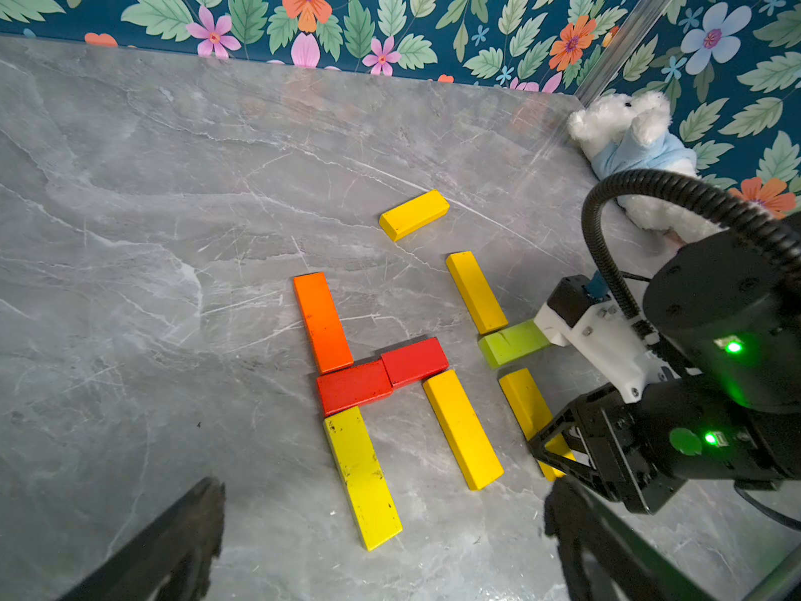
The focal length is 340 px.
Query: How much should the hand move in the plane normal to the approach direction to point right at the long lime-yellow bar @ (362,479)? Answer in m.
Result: left: 0.023 metres, then down: 0.134 metres
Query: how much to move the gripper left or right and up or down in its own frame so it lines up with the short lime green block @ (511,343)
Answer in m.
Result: right: 0.120 metres, then down: 0.103 metres
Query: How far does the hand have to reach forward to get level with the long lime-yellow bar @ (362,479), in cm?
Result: approx. 10.4 centimetres
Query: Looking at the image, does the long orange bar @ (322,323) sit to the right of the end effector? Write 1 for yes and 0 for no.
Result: 0
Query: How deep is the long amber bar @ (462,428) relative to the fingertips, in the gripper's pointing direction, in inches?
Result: approx. 5.9 inches
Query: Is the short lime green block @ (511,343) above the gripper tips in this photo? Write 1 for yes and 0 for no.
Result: 1
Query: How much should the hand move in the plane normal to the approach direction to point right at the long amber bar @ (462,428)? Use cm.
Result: right: 5.9 centimetres, then down: 13.2 centimetres
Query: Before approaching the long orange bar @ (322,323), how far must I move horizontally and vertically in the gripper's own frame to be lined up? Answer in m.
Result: left: 0.063 metres, then down: 0.061 metres
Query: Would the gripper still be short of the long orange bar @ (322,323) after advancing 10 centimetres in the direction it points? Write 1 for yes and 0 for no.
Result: 1
